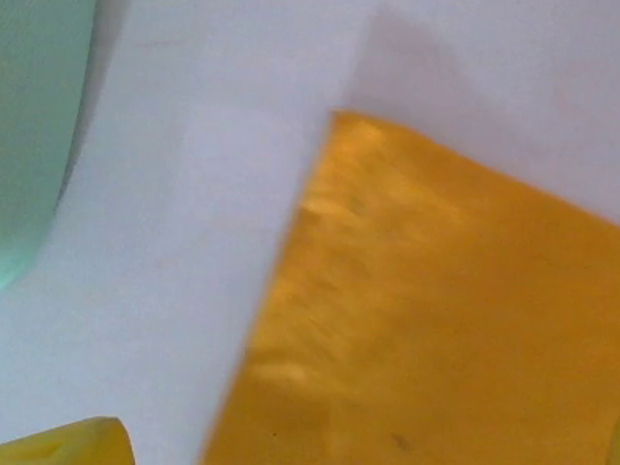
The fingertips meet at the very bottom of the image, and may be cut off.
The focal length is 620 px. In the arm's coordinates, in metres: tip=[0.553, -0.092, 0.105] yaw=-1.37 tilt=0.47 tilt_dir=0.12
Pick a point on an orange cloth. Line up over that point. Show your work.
Orange cloth: at (460, 330)
Going straight down, the gripper lands at: (358, 348)
Gap right in the picture ≈ 0.028 m
Gap up in the picture ≈ 0.004 m
Picture right, in the arm's axes = (cos(yaw), sin(yaw)) = (cos(-1.37), sin(-1.37)) = (0.199, -0.980)
Picture up, in the arm's axes = (-sin(yaw), cos(yaw)) = (0.980, 0.199)
Move = gap right * picture right + gap up * picture up = 0.028 * (0.199, -0.980) + 0.004 * (0.980, 0.199) = (0.009, -0.027) m
Target = tip + move = (0.553, -0.092) + (0.009, -0.027) = (0.562, -0.119) m
Distance to move = sqrt(0.009^2 + (-0.027)^2) = 0.028 m
Lined up to begin with (within 0.02 m)? 0.028 >= 0.02, so no
